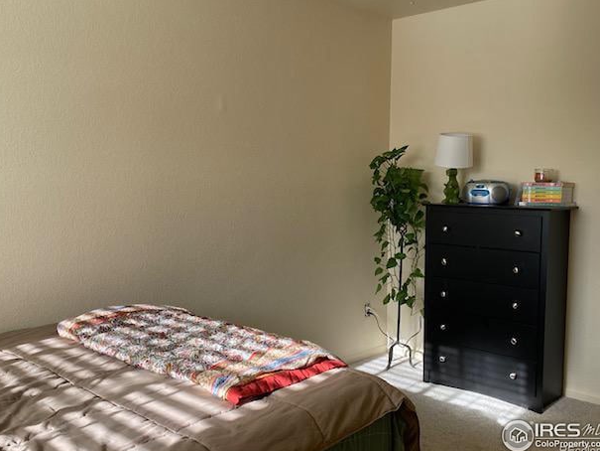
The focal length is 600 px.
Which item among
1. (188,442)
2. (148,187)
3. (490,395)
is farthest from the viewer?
(490,395)

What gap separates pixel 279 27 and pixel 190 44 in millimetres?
627

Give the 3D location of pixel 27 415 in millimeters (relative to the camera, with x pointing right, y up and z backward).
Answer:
(-725, -505, -1607)

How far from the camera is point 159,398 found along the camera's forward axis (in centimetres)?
169

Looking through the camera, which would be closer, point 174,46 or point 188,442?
point 188,442

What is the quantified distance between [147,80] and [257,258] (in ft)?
3.76

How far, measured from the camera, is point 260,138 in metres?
3.36

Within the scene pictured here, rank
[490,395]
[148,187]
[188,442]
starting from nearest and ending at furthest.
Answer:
[188,442], [148,187], [490,395]

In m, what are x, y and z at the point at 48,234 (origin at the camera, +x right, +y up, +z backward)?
(-1.06, -0.04, -2.53)

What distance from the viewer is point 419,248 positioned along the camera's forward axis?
407cm

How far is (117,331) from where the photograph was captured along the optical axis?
7.39ft

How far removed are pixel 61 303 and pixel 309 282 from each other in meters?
1.57

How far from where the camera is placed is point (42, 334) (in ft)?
7.59

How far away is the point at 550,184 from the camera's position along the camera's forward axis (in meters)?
3.31

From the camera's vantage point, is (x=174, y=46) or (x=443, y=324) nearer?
(x=174, y=46)

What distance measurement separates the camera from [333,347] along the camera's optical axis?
155 inches

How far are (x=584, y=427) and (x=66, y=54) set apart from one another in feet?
9.94

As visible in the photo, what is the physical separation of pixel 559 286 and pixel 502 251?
384mm

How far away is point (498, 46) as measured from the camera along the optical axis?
363cm

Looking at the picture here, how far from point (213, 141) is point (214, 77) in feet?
1.08

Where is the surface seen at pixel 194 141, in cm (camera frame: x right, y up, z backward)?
(-54, 43, -306)

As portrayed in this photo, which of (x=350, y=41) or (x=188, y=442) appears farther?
(x=350, y=41)

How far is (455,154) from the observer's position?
11.7 ft
